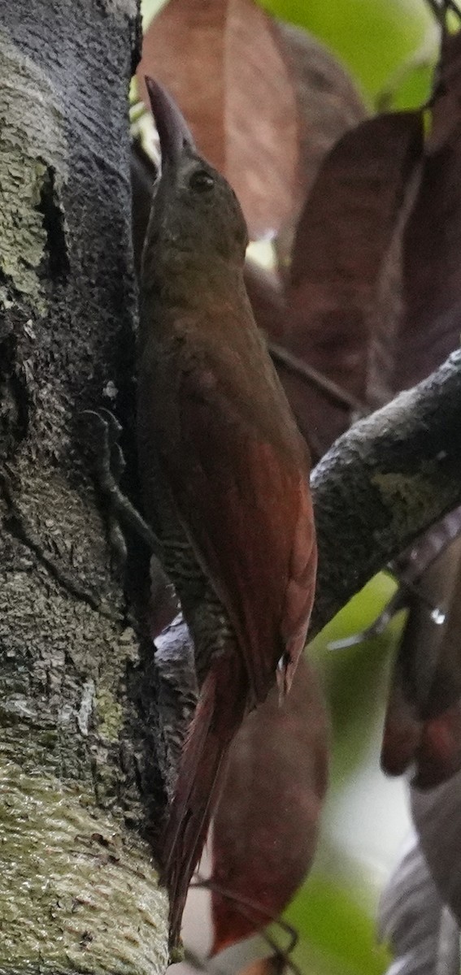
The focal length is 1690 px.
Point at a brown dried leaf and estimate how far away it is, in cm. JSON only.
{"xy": [350, 252], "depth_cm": 60.6}
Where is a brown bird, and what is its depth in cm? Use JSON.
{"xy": [214, 477], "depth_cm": 46.5}
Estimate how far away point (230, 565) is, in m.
0.455
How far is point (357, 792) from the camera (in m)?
0.727
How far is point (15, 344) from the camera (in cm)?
42.7
